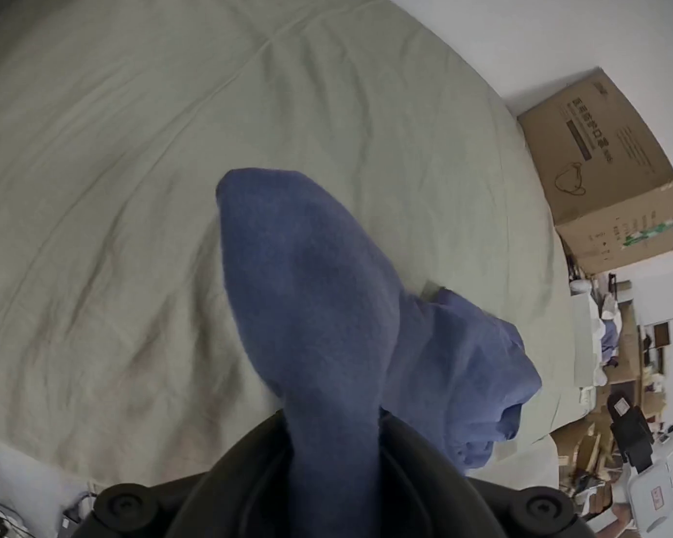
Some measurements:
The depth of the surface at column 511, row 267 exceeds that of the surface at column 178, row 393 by 27.3 centimetres.
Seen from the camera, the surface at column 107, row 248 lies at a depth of 14.2 centimetres.
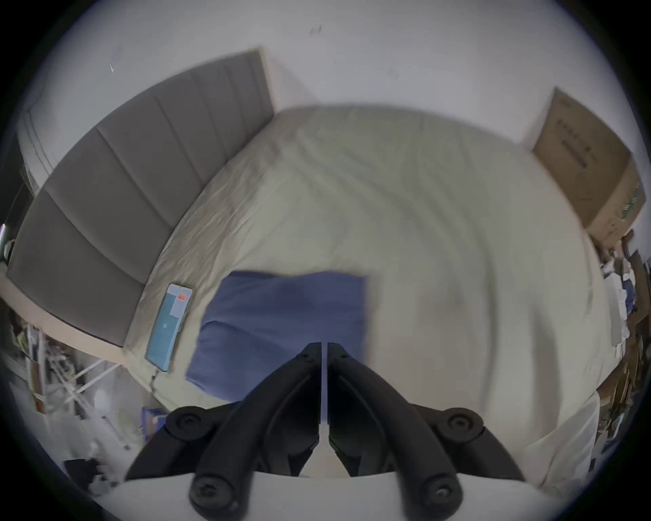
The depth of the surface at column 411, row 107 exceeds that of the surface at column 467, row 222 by 35.5 centimetres.
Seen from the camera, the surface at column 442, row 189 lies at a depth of 37.1 centimetres.
